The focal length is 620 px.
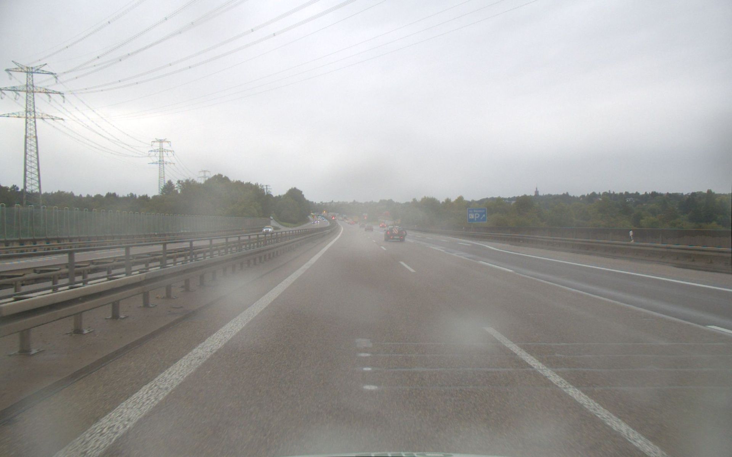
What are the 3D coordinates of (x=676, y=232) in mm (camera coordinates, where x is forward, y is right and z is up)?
(29805, 14736, -362)

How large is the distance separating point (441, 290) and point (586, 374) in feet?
28.2

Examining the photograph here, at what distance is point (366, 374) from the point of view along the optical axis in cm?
643

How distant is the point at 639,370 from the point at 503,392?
2.02m

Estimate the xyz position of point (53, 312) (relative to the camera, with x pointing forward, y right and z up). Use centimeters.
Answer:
(675, -349, -92)

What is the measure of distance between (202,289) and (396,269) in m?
9.93

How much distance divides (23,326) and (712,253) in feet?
83.1

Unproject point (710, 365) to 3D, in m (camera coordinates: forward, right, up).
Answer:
(7.00, 3.85, -1.53)

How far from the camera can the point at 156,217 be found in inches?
3107

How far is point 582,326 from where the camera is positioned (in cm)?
962

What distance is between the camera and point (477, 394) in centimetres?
577

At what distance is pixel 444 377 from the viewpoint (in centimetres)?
634

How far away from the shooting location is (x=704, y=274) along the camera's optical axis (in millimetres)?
21009

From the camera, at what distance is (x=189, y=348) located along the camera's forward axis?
25.5 feet

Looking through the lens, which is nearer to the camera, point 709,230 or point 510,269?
point 510,269

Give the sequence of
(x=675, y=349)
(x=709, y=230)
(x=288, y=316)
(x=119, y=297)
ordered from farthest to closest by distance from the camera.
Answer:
1. (x=709, y=230)
2. (x=288, y=316)
3. (x=119, y=297)
4. (x=675, y=349)

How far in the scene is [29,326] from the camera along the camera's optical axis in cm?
613

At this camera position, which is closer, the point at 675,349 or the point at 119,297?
the point at 675,349

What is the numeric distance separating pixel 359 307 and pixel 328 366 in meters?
5.05

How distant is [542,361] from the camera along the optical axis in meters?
7.14

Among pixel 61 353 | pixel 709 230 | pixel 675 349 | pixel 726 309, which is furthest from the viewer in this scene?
pixel 709 230

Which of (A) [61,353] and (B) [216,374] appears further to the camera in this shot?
(A) [61,353]

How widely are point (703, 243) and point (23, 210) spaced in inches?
1794
